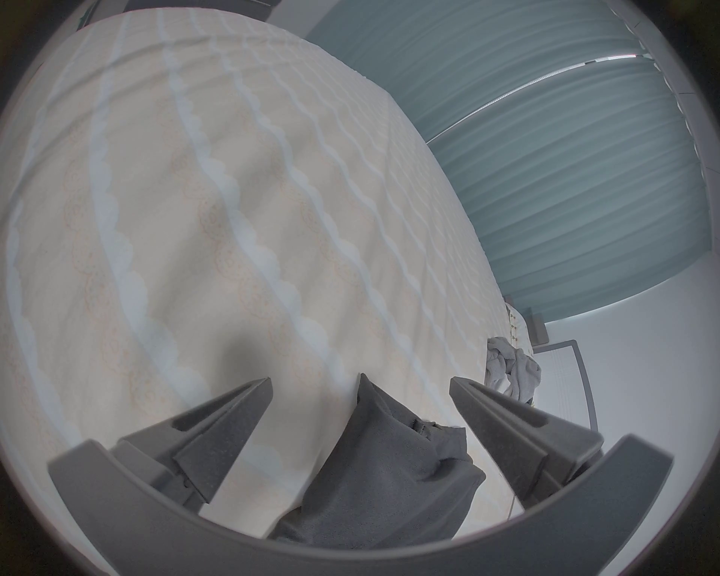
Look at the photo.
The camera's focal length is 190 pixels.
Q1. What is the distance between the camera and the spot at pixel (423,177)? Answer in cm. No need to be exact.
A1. I'd say 48 centimeters.

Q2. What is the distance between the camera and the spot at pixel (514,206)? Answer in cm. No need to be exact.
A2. I'd say 103 centimeters.

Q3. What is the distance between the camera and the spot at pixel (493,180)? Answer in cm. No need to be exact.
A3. I'd say 103 centimeters.

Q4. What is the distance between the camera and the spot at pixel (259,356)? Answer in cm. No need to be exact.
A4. I'd say 10 centimeters.

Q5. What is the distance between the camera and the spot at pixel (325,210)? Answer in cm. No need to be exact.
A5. I'd say 17 centimeters.

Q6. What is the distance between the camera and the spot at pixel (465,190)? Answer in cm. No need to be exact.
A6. I'd say 116 centimeters.

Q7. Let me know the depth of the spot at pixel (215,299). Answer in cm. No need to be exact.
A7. Estimated at 9 centimeters.

